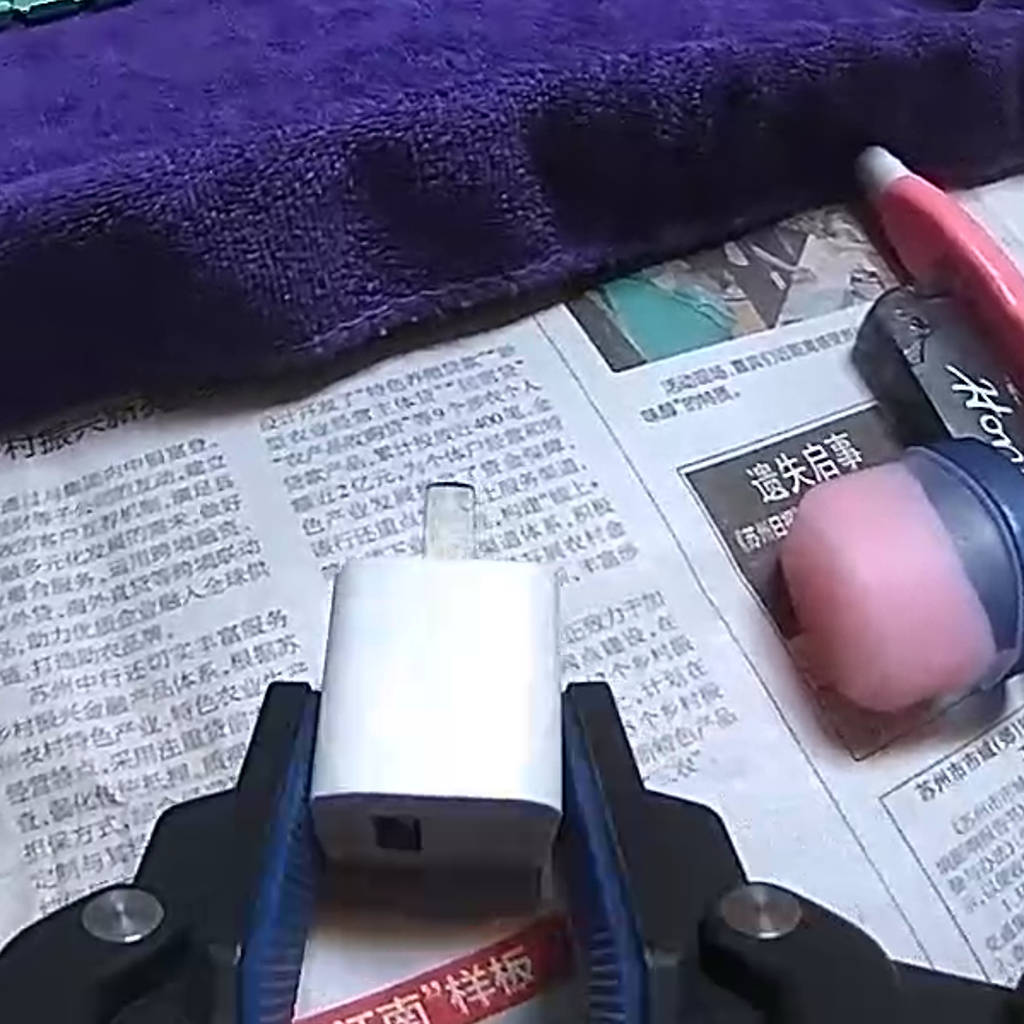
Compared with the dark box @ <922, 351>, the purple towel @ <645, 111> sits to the left in the photo.
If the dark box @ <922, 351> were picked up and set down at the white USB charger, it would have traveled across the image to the left.
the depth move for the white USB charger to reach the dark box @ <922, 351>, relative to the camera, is farther
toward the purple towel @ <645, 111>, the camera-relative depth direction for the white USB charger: farther
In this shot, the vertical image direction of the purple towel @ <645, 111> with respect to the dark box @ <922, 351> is up.
